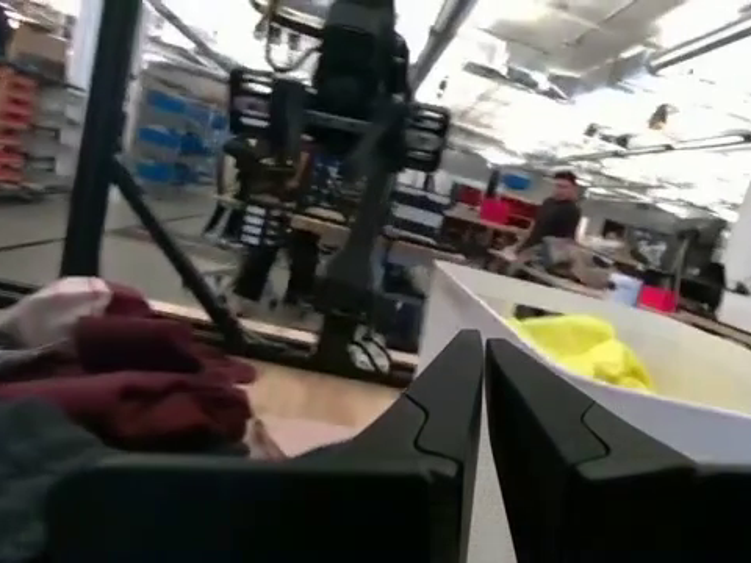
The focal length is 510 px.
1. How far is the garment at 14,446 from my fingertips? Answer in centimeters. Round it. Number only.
18
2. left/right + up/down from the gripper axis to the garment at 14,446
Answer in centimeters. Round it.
16 left, 7 down
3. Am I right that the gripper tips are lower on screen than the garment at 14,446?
no
